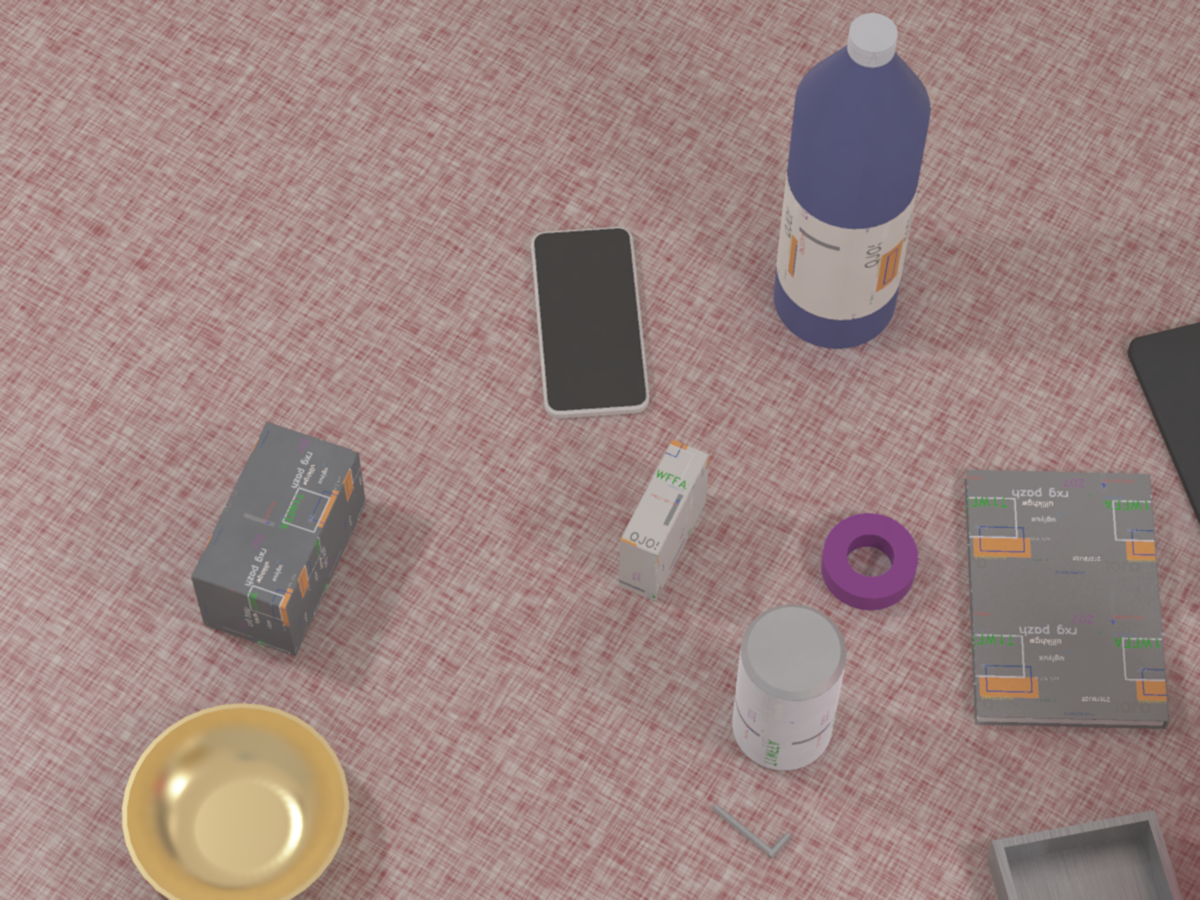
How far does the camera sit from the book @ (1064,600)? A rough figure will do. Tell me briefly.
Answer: Around 1.9 m.
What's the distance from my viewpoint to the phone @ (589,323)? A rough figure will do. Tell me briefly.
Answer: That's 2.0 m.
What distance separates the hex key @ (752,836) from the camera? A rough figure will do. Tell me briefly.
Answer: The hex key @ (752,836) sits about 1.9 m away.
